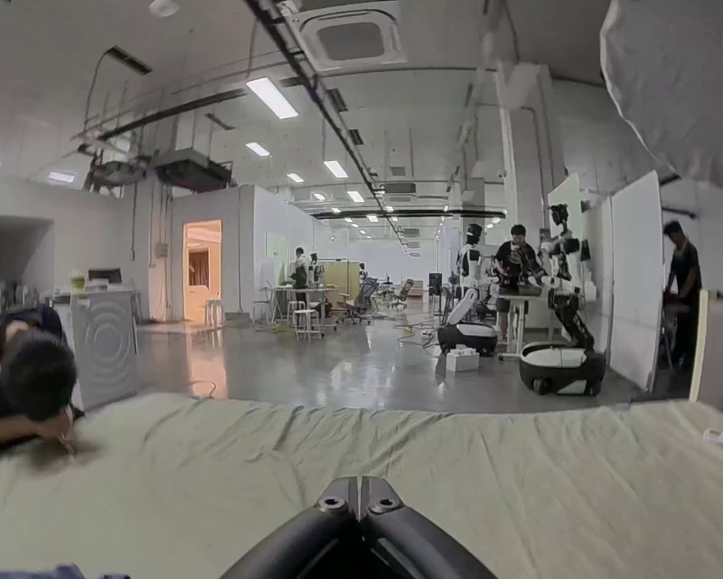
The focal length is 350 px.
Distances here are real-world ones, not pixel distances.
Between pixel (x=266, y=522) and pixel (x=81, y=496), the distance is 37.1 centimeters.
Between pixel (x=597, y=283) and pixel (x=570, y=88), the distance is 456.7 centimeters.
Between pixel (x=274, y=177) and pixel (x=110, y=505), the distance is 825.2 centimeters.
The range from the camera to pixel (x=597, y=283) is 329.3 centimeters.
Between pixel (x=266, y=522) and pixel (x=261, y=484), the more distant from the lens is pixel (x=261, y=484).
